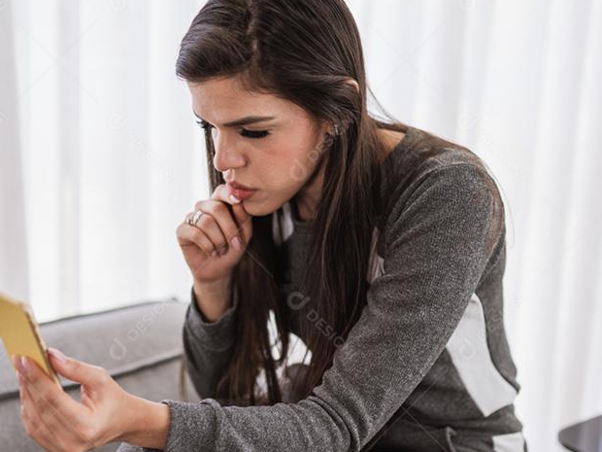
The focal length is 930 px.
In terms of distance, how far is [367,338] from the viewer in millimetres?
1059

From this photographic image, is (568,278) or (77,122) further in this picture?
(568,278)

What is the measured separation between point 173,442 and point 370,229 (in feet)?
1.24

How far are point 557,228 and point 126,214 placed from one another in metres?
1.03

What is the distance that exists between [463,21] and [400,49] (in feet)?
0.51

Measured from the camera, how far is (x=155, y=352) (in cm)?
144

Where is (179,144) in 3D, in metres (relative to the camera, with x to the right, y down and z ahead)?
(-0.22, -0.15, 1.68)

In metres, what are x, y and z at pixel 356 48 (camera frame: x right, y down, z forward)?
(0.07, -0.21, 1.11)

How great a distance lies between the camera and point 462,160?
113 cm

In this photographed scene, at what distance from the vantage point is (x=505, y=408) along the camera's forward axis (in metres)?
1.23

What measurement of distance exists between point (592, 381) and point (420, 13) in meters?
1.04

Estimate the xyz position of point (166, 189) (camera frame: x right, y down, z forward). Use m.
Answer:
(-0.25, -0.07, 1.70)

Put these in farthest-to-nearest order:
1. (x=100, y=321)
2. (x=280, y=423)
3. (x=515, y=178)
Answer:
(x=515, y=178)
(x=100, y=321)
(x=280, y=423)

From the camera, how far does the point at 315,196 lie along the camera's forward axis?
1242 millimetres

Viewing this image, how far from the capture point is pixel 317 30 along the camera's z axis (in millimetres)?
1065

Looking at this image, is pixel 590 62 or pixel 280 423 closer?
pixel 280 423

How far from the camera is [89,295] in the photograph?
168 centimetres

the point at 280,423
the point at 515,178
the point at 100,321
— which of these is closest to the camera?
the point at 280,423

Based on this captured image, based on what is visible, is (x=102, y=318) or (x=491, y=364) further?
(x=102, y=318)

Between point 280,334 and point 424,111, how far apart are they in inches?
31.3

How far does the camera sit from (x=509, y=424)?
4.03 feet

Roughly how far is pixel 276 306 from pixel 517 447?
372 mm

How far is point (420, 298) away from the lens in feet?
3.46
